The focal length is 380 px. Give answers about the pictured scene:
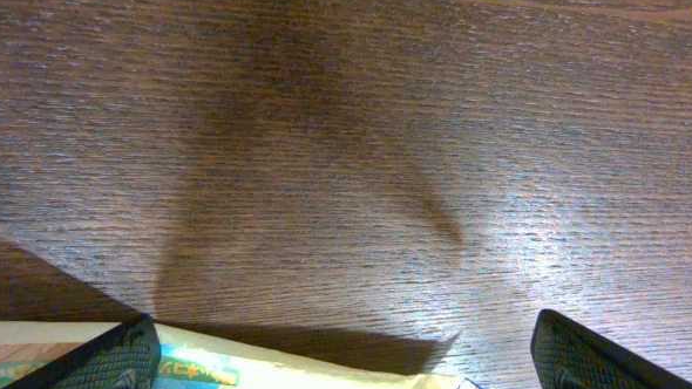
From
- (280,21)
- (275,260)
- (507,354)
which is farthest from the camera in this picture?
(507,354)

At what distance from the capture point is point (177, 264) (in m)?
0.10

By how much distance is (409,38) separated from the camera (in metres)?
0.08

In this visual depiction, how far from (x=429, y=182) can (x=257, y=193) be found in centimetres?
4.3

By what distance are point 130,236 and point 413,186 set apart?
0.231 feet

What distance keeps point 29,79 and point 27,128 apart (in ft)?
0.03

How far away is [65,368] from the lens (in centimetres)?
6.7

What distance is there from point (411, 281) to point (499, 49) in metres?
0.07

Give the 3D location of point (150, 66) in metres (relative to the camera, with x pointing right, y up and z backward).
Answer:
(-0.040, 0.026, -0.079)

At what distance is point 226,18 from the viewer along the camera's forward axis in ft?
0.26

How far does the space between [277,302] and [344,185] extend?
3.8 cm

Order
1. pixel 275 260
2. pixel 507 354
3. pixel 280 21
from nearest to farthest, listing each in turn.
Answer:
pixel 280 21 < pixel 275 260 < pixel 507 354

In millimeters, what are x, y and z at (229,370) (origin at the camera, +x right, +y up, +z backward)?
(-31, -47, -101)

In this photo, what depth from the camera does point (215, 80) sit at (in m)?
0.08

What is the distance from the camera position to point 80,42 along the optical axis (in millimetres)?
75

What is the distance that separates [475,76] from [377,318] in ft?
0.23

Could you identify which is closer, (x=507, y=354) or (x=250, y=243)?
(x=250, y=243)

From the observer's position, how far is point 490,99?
9.2cm

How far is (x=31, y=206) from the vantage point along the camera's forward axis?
0.09 metres

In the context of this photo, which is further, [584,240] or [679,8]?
[584,240]

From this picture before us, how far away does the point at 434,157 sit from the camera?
9.6cm

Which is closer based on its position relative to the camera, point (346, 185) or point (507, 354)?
point (346, 185)

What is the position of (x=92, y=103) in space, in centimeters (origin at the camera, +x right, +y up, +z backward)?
(-5.3, 1.9, -8.0)
